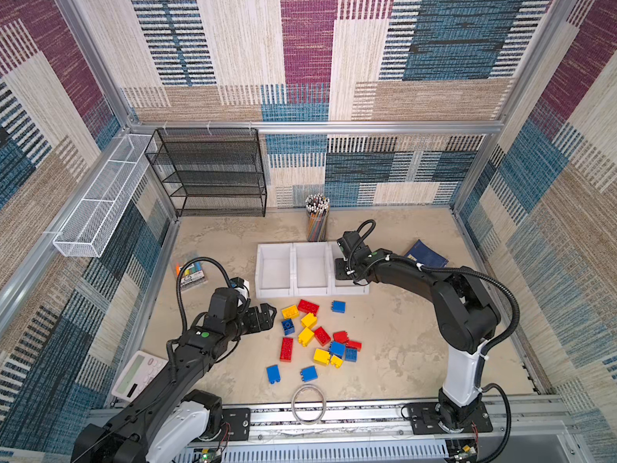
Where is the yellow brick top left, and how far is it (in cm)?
(291, 313), 93.2 cm
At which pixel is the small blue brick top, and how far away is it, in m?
(337, 306), 0.945 m
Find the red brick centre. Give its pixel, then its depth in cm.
(320, 334), 88.4 cm
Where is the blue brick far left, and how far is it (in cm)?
(273, 373), 81.8 cm
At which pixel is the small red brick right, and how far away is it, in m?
(357, 346), 0.853 m
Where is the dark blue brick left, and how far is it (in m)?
(288, 325), 0.875 m
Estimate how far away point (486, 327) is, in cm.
52.1
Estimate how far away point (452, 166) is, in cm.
112.1
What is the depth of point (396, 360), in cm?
85.1
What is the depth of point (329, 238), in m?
1.130
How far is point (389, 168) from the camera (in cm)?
112.6
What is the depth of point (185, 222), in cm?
120.1
